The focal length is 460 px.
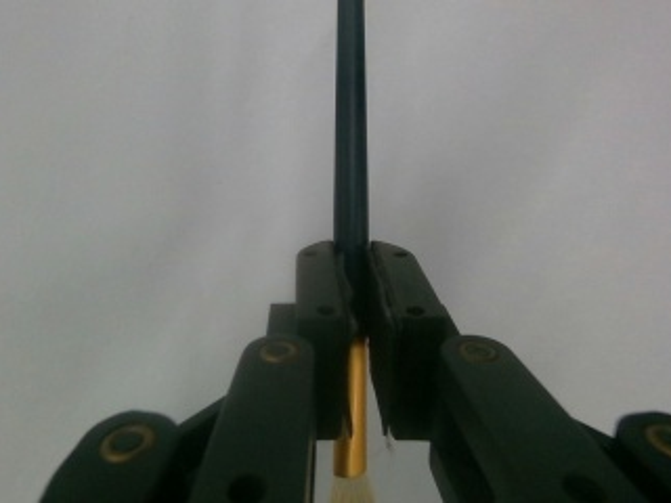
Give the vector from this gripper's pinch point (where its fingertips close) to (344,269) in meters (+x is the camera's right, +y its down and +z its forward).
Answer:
(-0.001, -0.004, -0.023)

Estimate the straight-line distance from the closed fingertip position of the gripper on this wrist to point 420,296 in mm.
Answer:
36

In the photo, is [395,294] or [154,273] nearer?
[395,294]

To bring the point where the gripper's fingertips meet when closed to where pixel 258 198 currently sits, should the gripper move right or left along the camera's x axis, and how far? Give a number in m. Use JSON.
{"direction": "left", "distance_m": 0.029}

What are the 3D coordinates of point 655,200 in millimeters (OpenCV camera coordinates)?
(129, -21, 191)

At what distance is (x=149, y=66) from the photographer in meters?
0.149

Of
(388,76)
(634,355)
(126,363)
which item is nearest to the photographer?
(126,363)

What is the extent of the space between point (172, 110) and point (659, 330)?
0.675ft

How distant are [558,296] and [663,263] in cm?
5.0

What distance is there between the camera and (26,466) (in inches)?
5.44

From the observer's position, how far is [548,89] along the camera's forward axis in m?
0.181

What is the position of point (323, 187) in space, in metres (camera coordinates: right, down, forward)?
(-0.004, -0.023, 0.161)

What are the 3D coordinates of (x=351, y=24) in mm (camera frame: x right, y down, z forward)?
(3, -45, 90)

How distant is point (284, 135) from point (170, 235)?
5.2 cm

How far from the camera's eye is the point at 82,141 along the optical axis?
0.144m

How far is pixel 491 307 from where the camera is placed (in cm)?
17.4

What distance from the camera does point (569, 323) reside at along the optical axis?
0.181 m

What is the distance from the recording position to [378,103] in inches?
6.52

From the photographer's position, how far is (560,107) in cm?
18.2

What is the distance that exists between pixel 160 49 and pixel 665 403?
0.773 feet

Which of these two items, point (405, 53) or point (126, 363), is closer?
point (126, 363)

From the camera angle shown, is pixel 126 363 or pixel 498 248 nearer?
pixel 126 363

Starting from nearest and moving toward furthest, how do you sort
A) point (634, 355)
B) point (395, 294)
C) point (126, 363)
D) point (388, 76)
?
1. point (395, 294)
2. point (126, 363)
3. point (388, 76)
4. point (634, 355)

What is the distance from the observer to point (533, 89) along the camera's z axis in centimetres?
17.9

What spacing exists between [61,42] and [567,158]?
0.187 meters

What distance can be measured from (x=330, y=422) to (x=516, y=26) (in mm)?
169

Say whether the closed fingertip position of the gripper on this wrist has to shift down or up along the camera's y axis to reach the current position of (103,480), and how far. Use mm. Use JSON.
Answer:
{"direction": "down", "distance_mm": 17}
